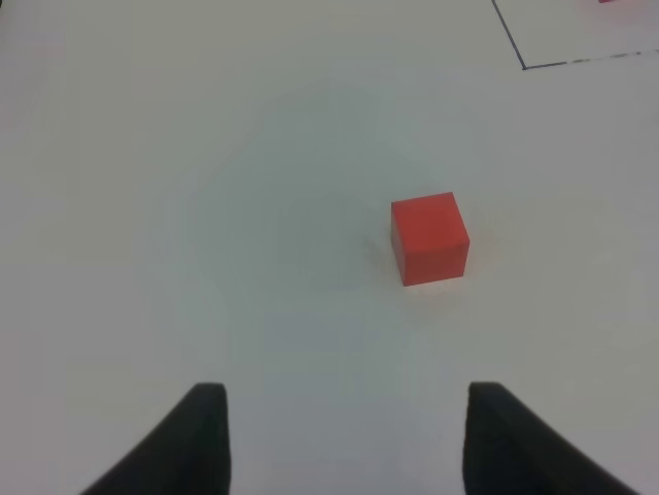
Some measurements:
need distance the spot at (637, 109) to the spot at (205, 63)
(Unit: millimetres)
346
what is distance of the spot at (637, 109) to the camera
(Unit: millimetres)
476
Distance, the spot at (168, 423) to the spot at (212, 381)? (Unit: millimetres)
267
